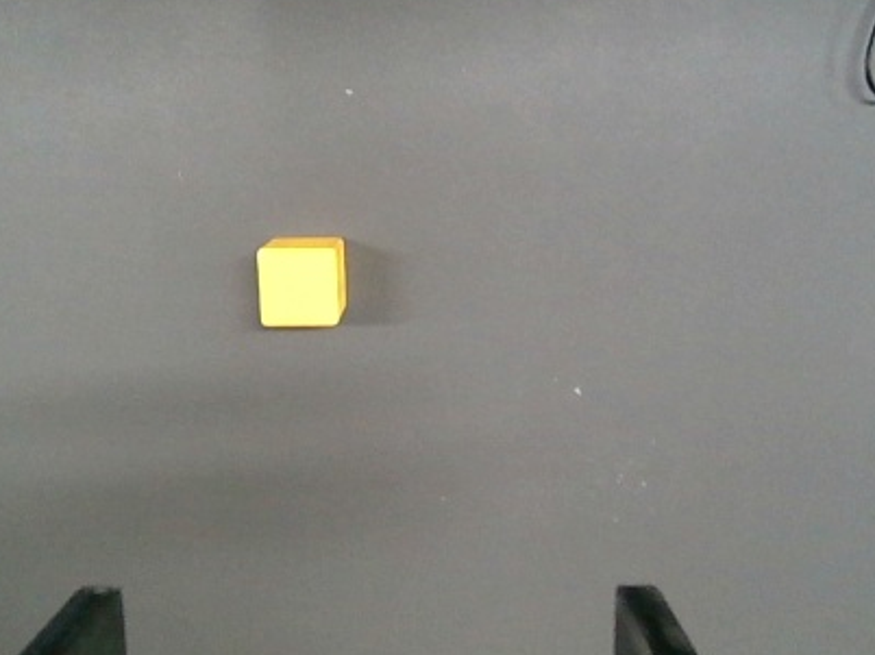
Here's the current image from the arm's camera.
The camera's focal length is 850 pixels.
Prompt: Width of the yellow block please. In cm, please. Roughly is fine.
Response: Around 5 centimetres.

